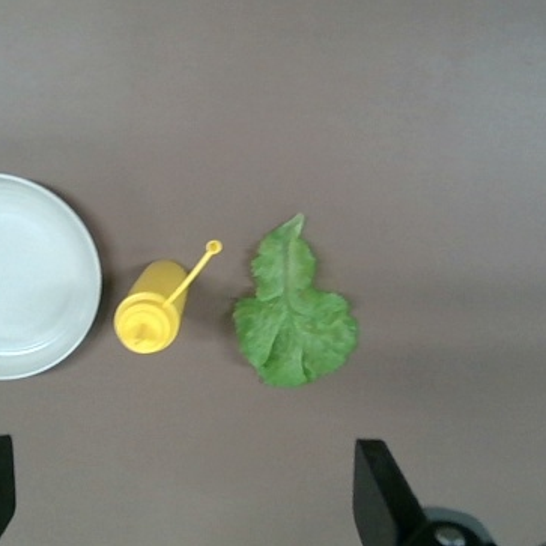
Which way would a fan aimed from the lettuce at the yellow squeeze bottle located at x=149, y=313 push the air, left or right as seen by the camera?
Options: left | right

left

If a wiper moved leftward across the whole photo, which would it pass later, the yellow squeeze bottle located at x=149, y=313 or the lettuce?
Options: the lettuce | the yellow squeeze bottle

the yellow squeeze bottle

